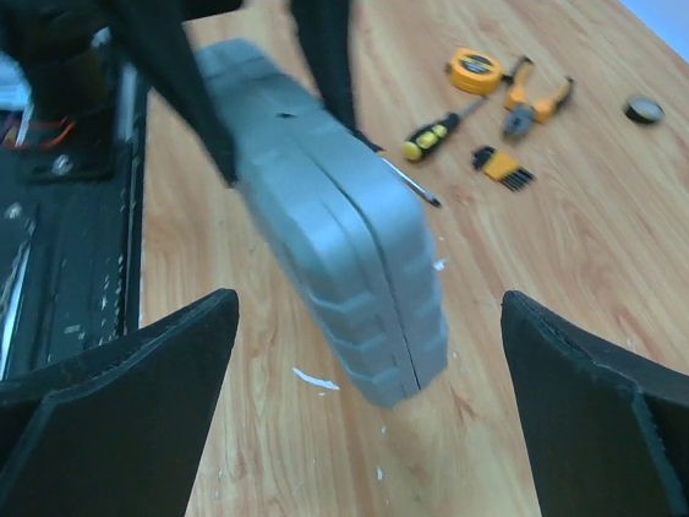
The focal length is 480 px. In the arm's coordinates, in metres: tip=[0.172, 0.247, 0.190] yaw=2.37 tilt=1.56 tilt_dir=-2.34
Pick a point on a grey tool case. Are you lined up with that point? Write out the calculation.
Grey tool case: at (338, 218)
Going straight down, the gripper lands at: (359, 337)
Offset right in the image ~ -0.012 m
Offset up in the image ~ 0.019 m
Image right, in the arm's axes = (cos(yaw), sin(yaw)) = (cos(2.37), sin(2.37)) = (-0.717, 0.697)
Image up, in the arm's axes = (-sin(yaw), cos(yaw)) = (-0.697, -0.717)
Move = offset right * image right + offset up * image up = -0.012 * (-0.717, 0.697) + 0.019 * (-0.697, -0.717) = (-0.005, -0.022) m
Target = tip + move = (0.172, 0.247) + (-0.005, -0.022) = (0.167, 0.225) m
Distance to move = sqrt((-0.005)**2 + (-0.022)**2) = 0.023 m
Lined up (within 0.02 m)? 0.023 >= 0.02, so no
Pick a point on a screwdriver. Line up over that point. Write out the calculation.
Screwdriver: at (422, 143)
Going straight down, the gripper lands at: (359, 337)
Offset right in the image ~ 0.062 m
Offset up in the image ~ 0.274 m
Image right, in the arm's axes = (cos(yaw), sin(yaw)) = (cos(2.37), sin(2.37)) = (-0.717, 0.697)
Image up, in the arm's axes = (-sin(yaw), cos(yaw)) = (-0.697, -0.717)
Move = offset right * image right + offset up * image up = 0.062 * (-0.717, 0.697) + 0.274 * (-0.697, -0.717) = (-0.235, -0.153) m
Target = tip + move = (0.172, 0.247) + (-0.235, -0.153) = (-0.063, 0.094) m
Distance to move = sqrt((-0.235)**2 + (-0.153)**2) = 0.280 m
Lined up to begin with (within 0.02 m)? 0.280 >= 0.02, so no
